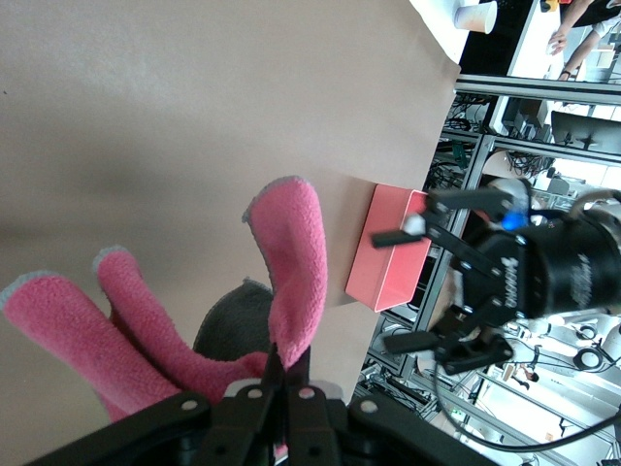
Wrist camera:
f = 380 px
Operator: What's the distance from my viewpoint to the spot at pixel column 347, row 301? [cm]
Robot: Roughly 101.3 centimetres.
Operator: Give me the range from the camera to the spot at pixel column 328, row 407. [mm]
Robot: Roughly 115 millimetres.
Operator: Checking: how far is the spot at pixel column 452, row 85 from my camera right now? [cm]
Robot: Roughly 112.8 centimetres.
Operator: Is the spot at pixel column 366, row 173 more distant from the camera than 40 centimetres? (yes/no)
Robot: Yes.
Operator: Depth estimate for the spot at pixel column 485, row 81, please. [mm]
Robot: Roughly 1108 millimetres.
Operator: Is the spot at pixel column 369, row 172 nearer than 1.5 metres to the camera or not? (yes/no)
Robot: Yes.
